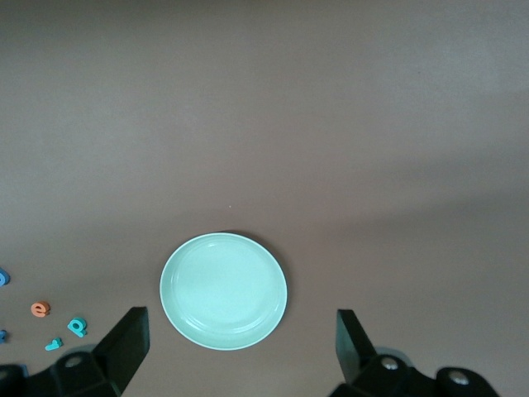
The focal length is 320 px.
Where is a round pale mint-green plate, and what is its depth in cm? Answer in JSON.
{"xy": [223, 284], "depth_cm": 51.2}
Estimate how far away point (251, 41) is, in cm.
44.3
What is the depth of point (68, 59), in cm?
45.9
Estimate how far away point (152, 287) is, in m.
0.526
